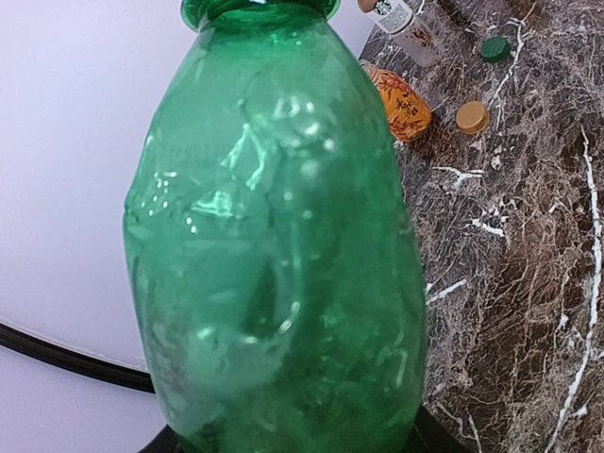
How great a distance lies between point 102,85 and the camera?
445 mm

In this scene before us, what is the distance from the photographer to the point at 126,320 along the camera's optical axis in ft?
1.74

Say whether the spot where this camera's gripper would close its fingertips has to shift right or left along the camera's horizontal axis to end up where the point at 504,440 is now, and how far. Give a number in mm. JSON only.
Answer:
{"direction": "right", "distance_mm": 158}

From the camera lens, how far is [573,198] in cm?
19.9

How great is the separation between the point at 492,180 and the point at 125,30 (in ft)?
1.95

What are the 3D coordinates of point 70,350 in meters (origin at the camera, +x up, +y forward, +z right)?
(-0.232, 0.480, -0.423)

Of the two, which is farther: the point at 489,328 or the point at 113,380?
the point at 113,380

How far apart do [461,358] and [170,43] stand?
24.34 inches

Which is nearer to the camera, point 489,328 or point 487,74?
point 489,328

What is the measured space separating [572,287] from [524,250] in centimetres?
5.6

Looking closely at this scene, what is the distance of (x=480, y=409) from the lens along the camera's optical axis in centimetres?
20.3

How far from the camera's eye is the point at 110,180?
0.48 metres

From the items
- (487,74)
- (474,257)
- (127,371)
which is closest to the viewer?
(474,257)

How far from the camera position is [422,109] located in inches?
14.17

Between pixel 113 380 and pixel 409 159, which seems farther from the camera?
pixel 113 380

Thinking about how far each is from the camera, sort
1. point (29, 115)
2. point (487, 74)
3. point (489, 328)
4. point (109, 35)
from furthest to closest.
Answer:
point (109, 35) > point (29, 115) > point (487, 74) > point (489, 328)

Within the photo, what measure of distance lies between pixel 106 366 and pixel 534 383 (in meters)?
0.65

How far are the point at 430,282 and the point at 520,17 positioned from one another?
365 mm

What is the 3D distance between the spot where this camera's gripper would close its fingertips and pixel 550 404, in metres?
0.21

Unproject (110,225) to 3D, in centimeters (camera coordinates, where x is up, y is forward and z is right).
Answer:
(0.4, 49.5, -31.3)

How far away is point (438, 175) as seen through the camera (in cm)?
33.9

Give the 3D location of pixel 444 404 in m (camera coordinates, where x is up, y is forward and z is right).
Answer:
(-0.153, 0.230, 0.130)

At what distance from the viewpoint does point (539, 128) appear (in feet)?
0.80

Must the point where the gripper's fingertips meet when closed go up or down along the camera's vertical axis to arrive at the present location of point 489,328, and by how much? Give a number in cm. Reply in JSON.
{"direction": "down", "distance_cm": 3.1}

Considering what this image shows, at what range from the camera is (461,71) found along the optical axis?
0.36 m

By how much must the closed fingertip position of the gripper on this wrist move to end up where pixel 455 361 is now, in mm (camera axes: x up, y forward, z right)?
(-63, 149, 138)

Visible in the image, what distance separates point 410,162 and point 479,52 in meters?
0.19
